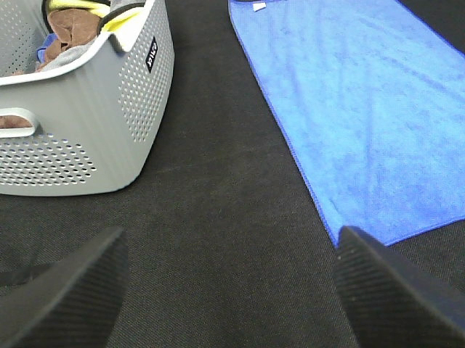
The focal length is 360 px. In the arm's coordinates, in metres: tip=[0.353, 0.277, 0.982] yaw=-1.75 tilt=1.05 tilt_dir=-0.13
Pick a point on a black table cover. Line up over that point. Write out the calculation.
Black table cover: pixel (218, 203)
Where the gripper would land: below the image
Error right in the image ~ -0.029 m
Error up in the image ~ 0.178 m
Image right, in the arm's axes = (cos(yaw), sin(yaw)) = (cos(-1.75), sin(-1.75)) = (-0.178, -0.984)
Image up, in the arm's axes = (-sin(yaw), cos(yaw)) = (0.984, -0.178)
Move = error right * image right + error up * image up = -0.029 * (-0.178, -0.984) + 0.178 * (0.984, -0.178) = (0.180, -0.003) m
New position = tip + move = (0.353, 0.277) + (0.180, -0.003) = (0.533, 0.274) m
Length of the move = sqrt(0.180**2 + (-0.003)**2) = 0.180 m
Lined up already (within 0.02 m)? 0.180 >= 0.02, so no
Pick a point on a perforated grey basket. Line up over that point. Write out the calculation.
Perforated grey basket: pixel (110, 144)
Where the gripper would land: below the image
Error right in the image ~ -0.134 m
Error up in the image ~ 0.195 m
Image right, in the arm's axes = (cos(yaw), sin(yaw)) = (cos(-1.75), sin(-1.75)) = (-0.178, -0.984)
Image up, in the arm's axes = (-sin(yaw), cos(yaw)) = (0.984, -0.178)
Move = error right * image right + error up * image up = -0.134 * (-0.178, -0.984) + 0.195 * (0.984, -0.178) = (0.216, 0.097) m
New position = tip + move = (0.353, 0.277) + (0.216, 0.097) = (0.569, 0.374) m
Length of the move = sqrt(0.216**2 + 0.097**2) = 0.237 m
Lined up already (within 0.02 m)? 0.237 >= 0.02, so no
